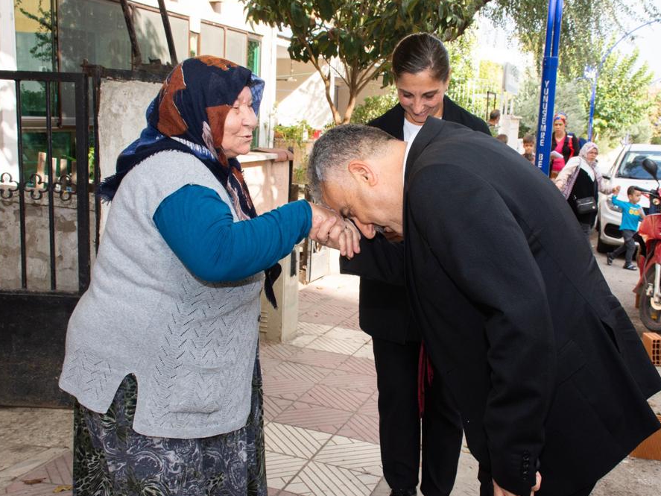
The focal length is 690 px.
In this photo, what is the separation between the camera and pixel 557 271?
1782mm

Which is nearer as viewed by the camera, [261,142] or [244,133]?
[244,133]

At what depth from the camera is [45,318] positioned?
409cm

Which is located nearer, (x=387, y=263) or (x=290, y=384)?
(x=387, y=263)

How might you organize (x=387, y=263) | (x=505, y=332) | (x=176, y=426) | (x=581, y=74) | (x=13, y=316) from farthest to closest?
(x=581, y=74), (x=13, y=316), (x=387, y=263), (x=176, y=426), (x=505, y=332)

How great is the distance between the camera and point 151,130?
208cm

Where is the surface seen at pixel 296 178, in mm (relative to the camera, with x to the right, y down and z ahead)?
(-498, -1010, 10105)

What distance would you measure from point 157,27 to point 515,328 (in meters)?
10.6

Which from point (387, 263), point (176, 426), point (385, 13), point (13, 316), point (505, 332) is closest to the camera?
point (505, 332)

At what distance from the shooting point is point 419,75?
3068mm

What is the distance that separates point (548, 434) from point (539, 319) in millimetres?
409

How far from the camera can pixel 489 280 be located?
162cm

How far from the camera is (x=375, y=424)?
424 cm

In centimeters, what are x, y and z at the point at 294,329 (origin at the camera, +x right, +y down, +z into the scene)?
(-30, 68, 580)

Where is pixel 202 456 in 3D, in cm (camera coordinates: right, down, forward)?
(-40, 65, 215)

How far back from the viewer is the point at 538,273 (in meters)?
1.65

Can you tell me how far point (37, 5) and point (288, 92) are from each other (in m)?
11.4

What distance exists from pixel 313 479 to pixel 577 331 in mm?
2101

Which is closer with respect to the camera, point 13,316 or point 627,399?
point 627,399

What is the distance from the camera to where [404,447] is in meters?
3.02

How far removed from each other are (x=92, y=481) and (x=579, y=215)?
22.5 ft

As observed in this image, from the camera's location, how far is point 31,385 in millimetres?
4153

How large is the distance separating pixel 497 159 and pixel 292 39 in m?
6.00
